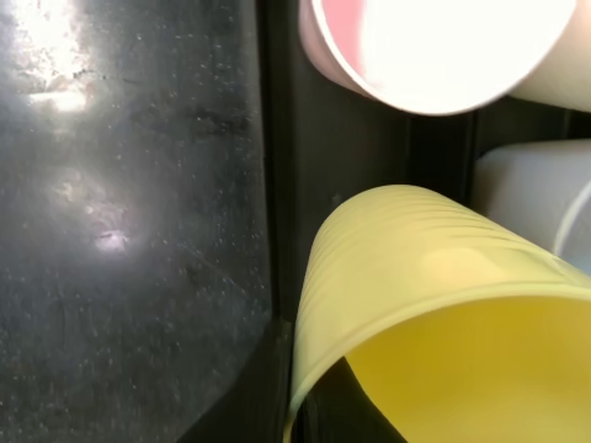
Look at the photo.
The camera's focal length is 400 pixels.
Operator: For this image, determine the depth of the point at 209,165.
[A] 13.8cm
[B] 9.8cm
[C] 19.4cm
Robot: C
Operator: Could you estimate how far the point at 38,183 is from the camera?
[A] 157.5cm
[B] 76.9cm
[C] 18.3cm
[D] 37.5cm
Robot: C
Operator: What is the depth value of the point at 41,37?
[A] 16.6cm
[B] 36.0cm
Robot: A
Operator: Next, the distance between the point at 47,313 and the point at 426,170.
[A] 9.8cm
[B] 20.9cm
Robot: B
